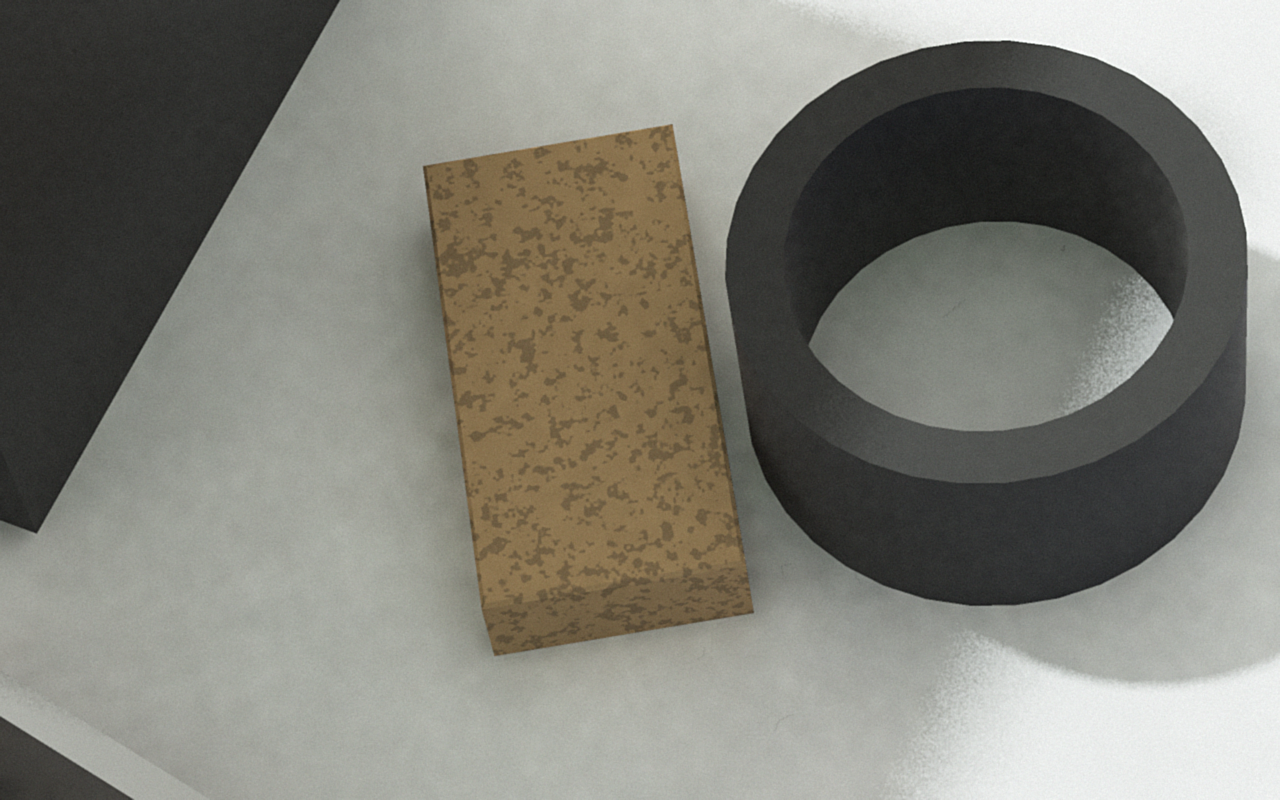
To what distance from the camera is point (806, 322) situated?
94.5 centimetres

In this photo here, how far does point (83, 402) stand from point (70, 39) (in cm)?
8.9

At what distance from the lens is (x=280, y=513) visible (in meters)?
0.94

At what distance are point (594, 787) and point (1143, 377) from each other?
5.09 inches

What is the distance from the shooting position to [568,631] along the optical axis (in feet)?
3.01

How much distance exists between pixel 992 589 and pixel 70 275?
18.6 centimetres

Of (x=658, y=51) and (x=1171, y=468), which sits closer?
(x=1171, y=468)

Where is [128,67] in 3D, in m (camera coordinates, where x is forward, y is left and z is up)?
(0.917, 0.098, 0.063)

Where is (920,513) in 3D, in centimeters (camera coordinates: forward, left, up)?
(89.1, -5.2, -2.1)

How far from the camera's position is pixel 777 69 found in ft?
3.23

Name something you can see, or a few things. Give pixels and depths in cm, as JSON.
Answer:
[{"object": "box", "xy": [584, 392], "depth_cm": 92.7}]

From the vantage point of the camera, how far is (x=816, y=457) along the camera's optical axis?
0.89m

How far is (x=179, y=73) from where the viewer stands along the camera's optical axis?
94.0cm

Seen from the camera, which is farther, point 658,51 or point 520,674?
point 658,51

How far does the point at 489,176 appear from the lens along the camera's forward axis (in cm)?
95.4

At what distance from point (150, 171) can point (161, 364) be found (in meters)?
0.04

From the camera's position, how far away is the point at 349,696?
3.025 feet
